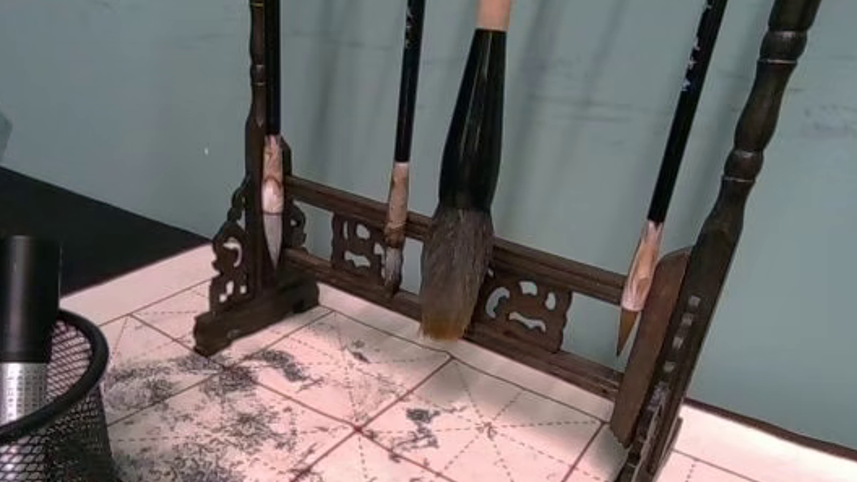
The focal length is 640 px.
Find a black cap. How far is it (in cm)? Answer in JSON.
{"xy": [28, 263], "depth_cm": 22.9}
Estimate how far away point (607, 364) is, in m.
0.407
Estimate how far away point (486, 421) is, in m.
0.357
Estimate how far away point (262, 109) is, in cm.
36.9
